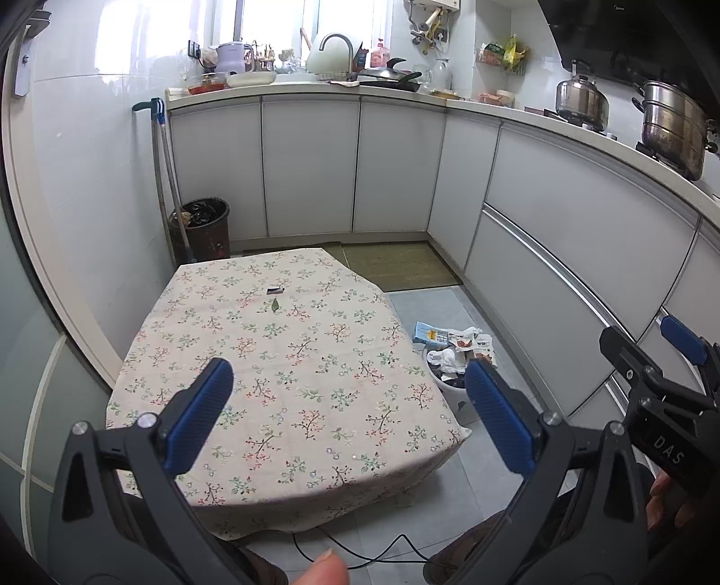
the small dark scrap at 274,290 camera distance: 66.7 cm.
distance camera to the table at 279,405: 42.7 cm.
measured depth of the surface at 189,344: 50.8 cm.
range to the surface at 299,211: 119.3 cm.
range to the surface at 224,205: 101.0 cm.
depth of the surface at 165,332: 52.3 cm.
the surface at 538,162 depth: 60.6 cm.
